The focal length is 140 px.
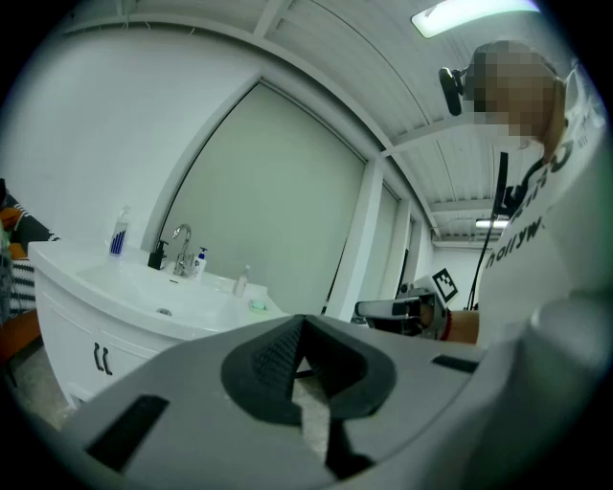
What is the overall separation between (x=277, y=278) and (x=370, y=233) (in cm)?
105.4

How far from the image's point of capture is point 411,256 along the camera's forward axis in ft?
7.897

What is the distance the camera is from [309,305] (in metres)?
1.315

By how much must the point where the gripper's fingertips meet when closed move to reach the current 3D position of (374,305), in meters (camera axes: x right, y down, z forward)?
(0.103, 0.044, 0.099)

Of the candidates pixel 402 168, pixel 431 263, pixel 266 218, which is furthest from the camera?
pixel 431 263

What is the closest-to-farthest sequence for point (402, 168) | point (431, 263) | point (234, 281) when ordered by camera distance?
point (234, 281), point (402, 168), point (431, 263)

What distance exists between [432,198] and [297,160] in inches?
103.19

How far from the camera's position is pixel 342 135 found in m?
1.423

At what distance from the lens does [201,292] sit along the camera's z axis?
570mm

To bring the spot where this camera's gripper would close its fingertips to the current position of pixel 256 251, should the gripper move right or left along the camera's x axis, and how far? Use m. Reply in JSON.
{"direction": "left", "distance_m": 0.371}

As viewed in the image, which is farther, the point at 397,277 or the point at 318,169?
the point at 397,277

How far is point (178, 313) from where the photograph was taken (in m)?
0.451

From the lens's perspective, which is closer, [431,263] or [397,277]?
[397,277]

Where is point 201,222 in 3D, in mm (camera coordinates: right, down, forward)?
(-683, -151, 829)

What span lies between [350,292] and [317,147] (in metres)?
1.466

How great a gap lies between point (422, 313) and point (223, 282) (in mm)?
847

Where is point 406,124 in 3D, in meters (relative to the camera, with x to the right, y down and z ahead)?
(1.199, -1.431, 1.202)

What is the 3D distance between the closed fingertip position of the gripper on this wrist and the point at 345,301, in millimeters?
1345

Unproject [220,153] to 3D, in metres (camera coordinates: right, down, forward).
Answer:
(-0.607, -0.661, 0.850)

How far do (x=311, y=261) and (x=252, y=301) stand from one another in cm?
73.6

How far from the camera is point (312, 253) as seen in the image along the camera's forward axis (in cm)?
130.2

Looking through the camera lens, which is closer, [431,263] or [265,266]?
[265,266]

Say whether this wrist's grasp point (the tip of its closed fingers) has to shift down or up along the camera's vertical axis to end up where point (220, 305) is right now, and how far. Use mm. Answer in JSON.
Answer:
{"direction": "down", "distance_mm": 215}

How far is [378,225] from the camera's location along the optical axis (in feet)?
6.035

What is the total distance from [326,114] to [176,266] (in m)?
1.842

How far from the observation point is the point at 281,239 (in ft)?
3.729

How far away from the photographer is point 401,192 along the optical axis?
1.995 meters
